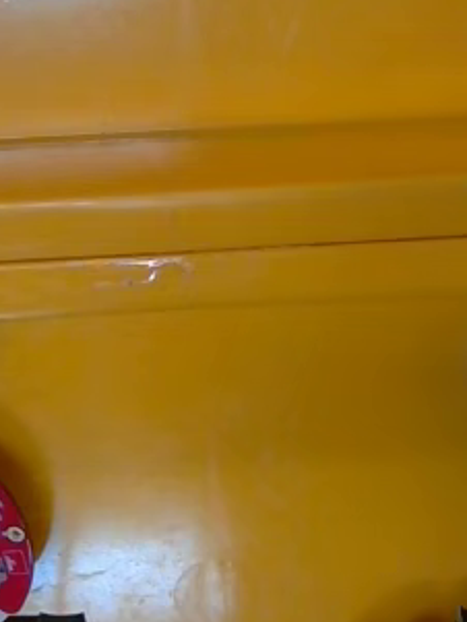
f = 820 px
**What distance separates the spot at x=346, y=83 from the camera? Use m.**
Around 0.244 m.

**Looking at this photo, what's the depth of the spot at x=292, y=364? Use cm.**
Around 27.7 cm.

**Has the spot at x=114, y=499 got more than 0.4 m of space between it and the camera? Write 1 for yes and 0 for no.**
0

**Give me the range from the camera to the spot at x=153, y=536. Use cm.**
Around 30.2 cm.

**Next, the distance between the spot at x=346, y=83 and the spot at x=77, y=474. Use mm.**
Around 162 mm.

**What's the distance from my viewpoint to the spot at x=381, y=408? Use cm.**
Around 28.2 cm.

